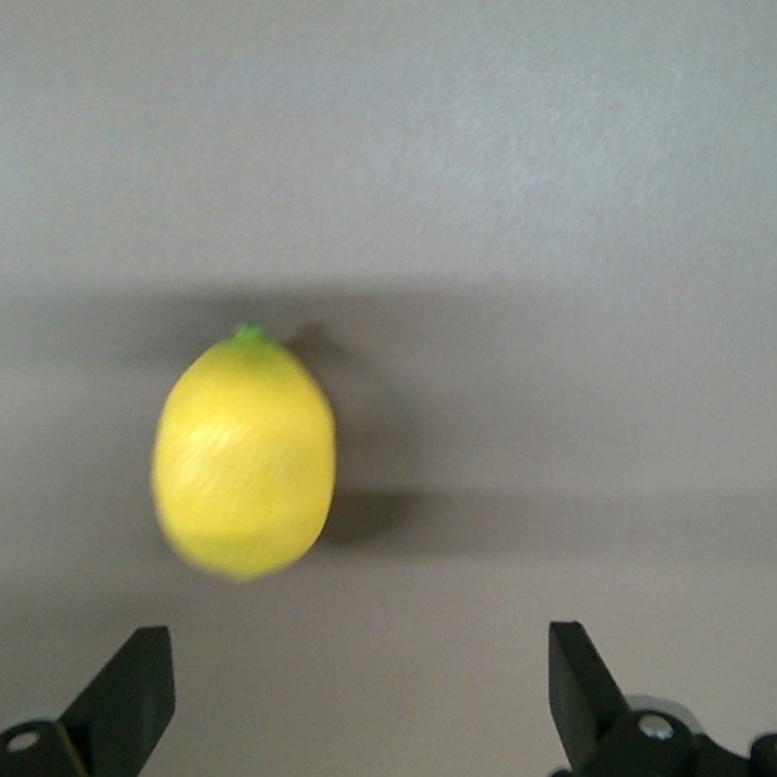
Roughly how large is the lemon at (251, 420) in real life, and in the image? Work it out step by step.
Physical span ≈ 8.0 cm
Endpoints: (223, 573), (268, 336)
Span in the image = √((268 - 223)² + (573 - 336)²) = 241 px
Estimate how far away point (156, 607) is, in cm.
26.0
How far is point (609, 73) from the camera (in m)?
0.21
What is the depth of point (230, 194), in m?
0.22
